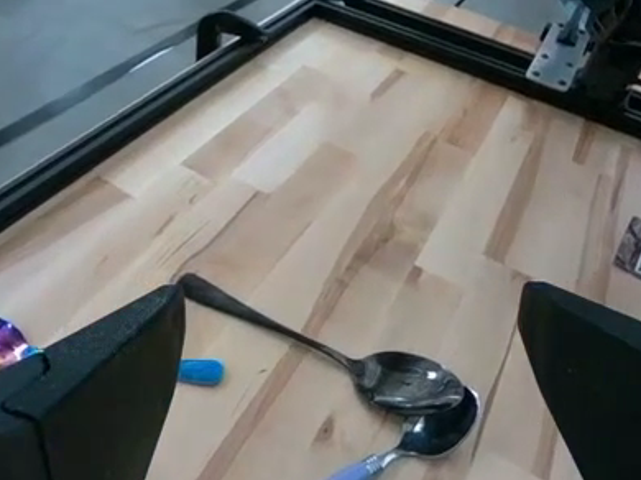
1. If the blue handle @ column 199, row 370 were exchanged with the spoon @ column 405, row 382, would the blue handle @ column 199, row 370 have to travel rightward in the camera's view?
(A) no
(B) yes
(B) yes
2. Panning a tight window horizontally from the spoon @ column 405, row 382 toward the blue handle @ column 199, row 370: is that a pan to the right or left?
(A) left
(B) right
(A) left
